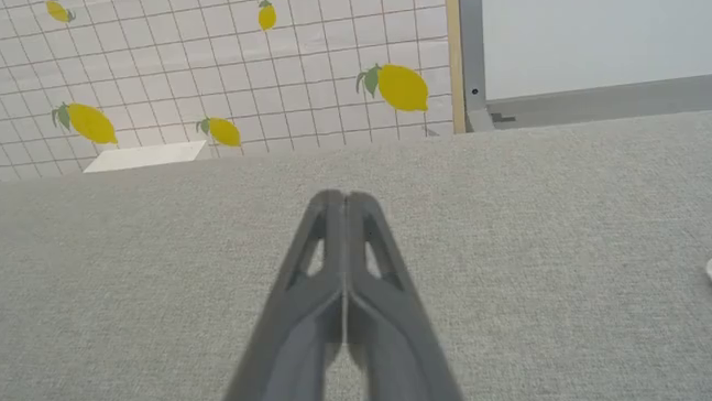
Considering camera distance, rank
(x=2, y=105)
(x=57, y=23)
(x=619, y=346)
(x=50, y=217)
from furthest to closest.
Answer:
(x=2, y=105) > (x=57, y=23) > (x=50, y=217) > (x=619, y=346)

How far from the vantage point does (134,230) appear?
14.29 inches

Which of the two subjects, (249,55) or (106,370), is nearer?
(106,370)

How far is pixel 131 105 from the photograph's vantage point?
0.977 metres

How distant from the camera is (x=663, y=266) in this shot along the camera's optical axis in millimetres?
271

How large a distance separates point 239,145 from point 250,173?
0.606 metres

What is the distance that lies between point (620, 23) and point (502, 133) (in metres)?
0.749

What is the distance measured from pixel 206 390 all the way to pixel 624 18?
102.9 centimetres

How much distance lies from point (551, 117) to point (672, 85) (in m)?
0.229

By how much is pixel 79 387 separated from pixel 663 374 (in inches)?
9.94

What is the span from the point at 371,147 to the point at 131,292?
20.8 centimetres

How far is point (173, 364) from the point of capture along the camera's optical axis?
0.853 feet

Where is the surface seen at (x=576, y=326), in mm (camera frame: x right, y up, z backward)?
(96, -55, -248)

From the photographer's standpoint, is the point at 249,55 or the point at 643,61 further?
the point at 643,61

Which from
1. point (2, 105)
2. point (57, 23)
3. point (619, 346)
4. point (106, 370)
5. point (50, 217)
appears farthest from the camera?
point (2, 105)

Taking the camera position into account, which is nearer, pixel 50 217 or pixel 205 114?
pixel 50 217

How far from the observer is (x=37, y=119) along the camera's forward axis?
1.010 meters

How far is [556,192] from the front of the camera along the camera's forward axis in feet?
1.099

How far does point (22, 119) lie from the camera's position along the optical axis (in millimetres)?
1013

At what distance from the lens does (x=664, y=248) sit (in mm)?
280

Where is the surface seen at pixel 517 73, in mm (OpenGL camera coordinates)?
(320, 251, -1076)

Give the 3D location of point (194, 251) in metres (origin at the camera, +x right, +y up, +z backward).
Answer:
(-0.099, -0.031, -0.331)

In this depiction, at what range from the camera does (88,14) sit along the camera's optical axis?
88.3cm
